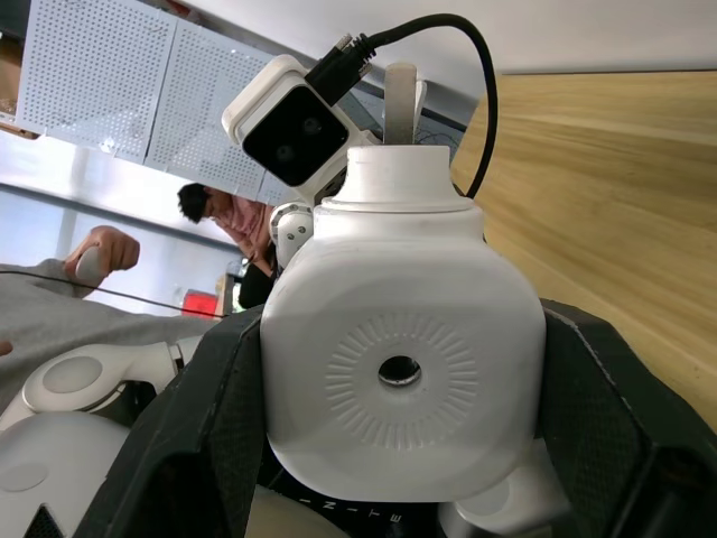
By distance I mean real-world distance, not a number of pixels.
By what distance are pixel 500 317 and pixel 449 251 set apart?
15mm

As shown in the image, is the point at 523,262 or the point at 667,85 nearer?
the point at 667,85

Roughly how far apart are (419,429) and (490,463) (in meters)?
0.016

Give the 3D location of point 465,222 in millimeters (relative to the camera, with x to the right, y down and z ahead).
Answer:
(20, -9, 83)

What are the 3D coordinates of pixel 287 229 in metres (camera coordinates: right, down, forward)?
(-0.049, -0.027, 0.295)

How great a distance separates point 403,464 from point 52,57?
5.578ft

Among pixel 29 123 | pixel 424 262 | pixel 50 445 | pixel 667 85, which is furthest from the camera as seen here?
pixel 29 123

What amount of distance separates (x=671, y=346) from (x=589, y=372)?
0.312 m

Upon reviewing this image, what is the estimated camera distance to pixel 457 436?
0.088 m

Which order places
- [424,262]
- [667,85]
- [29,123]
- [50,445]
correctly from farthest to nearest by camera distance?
[29,123] > [667,85] > [50,445] > [424,262]

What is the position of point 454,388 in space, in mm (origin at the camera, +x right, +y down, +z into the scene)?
(18, 23, 85)

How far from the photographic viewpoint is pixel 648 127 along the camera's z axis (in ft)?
1.237

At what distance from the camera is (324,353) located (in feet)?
0.271

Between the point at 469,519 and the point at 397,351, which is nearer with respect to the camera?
the point at 397,351

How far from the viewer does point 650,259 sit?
34.8 centimetres

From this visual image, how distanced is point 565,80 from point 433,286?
51.6 cm

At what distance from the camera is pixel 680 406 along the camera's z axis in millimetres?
61

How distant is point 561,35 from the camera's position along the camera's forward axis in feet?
1.344

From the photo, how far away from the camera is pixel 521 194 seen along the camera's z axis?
518 millimetres

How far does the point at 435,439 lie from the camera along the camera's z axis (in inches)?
3.48

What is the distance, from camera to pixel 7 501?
0.802ft

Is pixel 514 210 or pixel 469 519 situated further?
pixel 514 210

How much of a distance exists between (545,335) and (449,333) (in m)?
0.020
